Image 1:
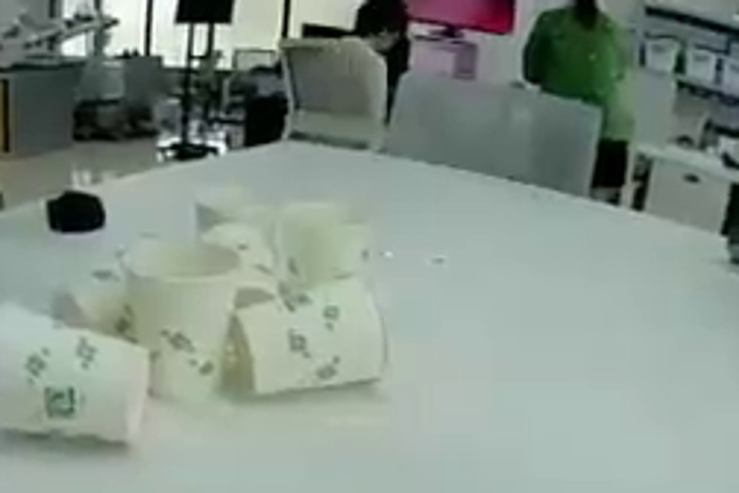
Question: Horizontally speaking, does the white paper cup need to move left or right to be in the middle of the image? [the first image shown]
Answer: Right.

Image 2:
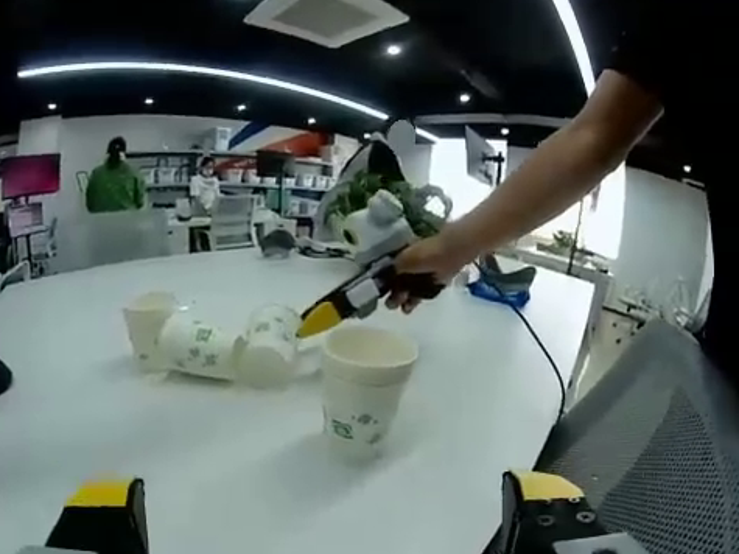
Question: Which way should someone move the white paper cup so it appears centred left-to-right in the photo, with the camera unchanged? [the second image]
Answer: Right.

